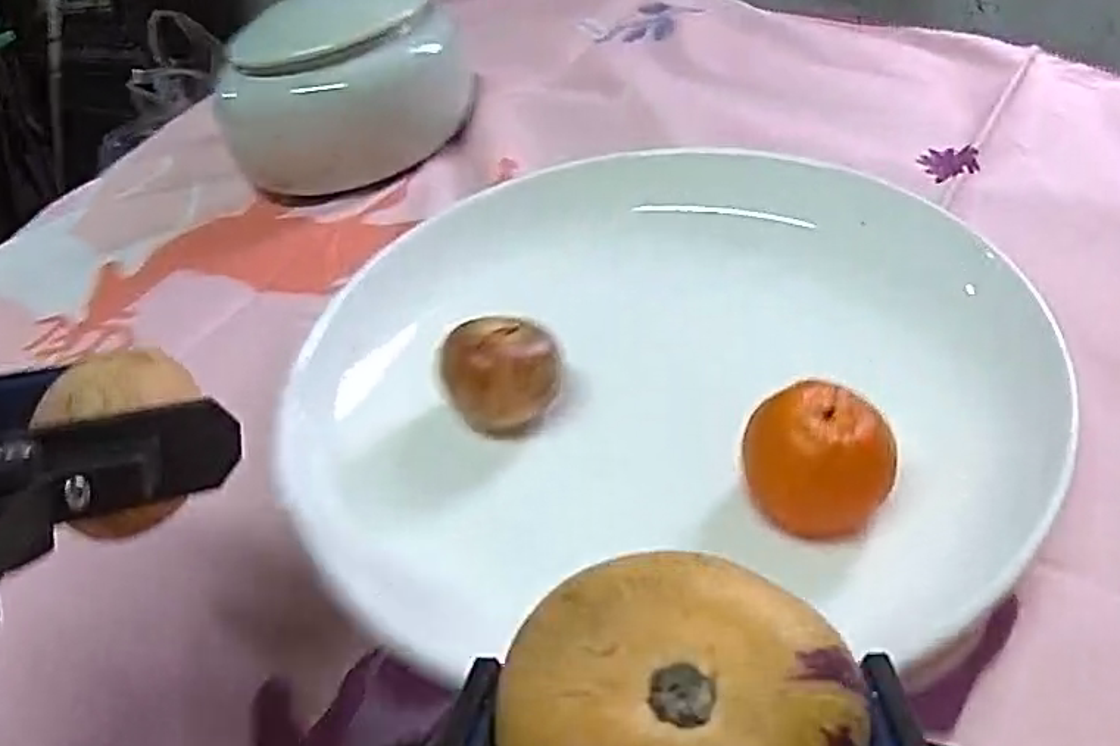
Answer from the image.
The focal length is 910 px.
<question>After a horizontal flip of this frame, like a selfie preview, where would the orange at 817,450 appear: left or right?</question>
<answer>left</answer>
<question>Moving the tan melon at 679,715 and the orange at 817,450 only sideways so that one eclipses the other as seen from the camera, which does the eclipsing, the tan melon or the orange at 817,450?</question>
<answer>the tan melon</answer>
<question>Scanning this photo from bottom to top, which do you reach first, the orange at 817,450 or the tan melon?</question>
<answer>the tan melon</answer>
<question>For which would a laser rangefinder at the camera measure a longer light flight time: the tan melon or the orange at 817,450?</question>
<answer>the orange</answer>
